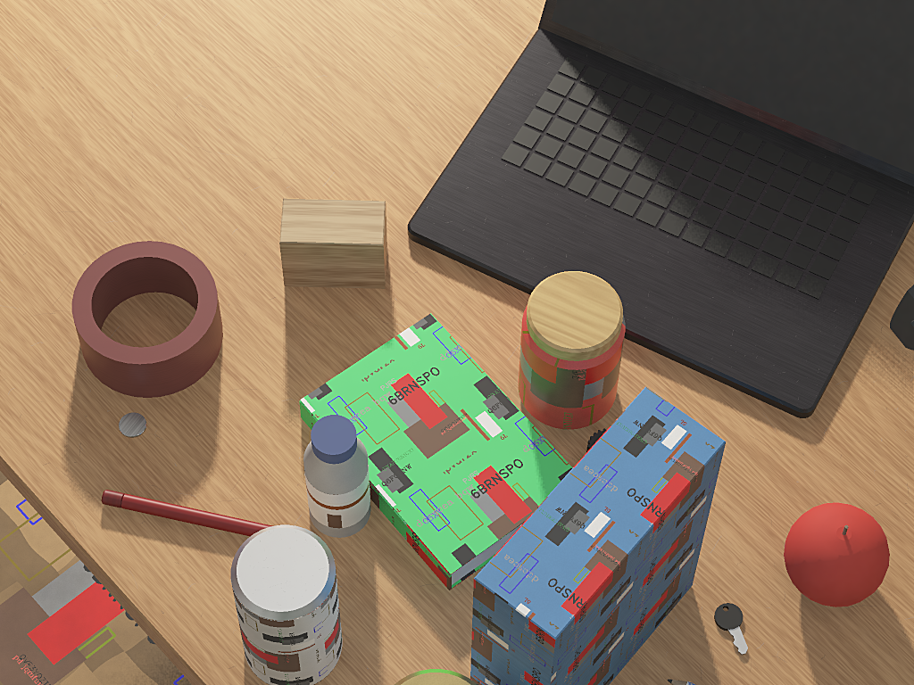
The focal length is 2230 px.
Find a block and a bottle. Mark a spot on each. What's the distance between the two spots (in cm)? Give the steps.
Block: at (334, 243), depth ≈ 159.9 cm
Bottle: at (336, 477), depth ≈ 147.4 cm
Difference across the image ≈ 16.1 cm
Depth difference = 159.9 - 147.4 = 12.5 cm
Total distance = sqrt(difference across the image^2 + depth difference^2) = sqrt(16.1^2 + 12.5^2) = 20.4 cm
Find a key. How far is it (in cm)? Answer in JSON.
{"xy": [732, 624], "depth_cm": 151.0}
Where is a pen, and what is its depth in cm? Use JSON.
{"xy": [181, 513], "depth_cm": 154.2}
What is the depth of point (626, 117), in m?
1.716
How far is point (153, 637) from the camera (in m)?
1.522
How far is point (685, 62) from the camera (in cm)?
172.2
